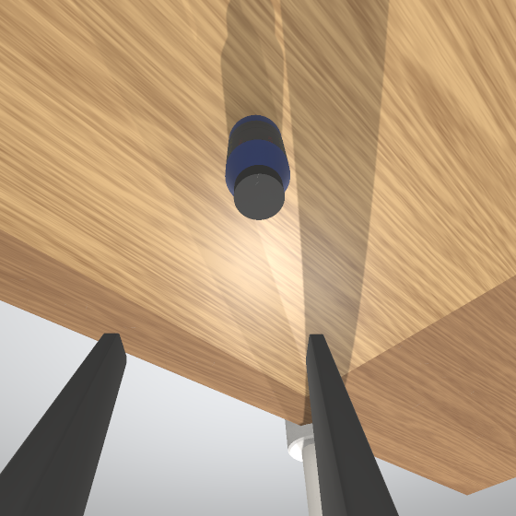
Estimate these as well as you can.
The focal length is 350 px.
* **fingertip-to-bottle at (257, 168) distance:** 11.8 cm
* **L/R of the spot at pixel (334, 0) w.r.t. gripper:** right
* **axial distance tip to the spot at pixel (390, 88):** 20.6 cm
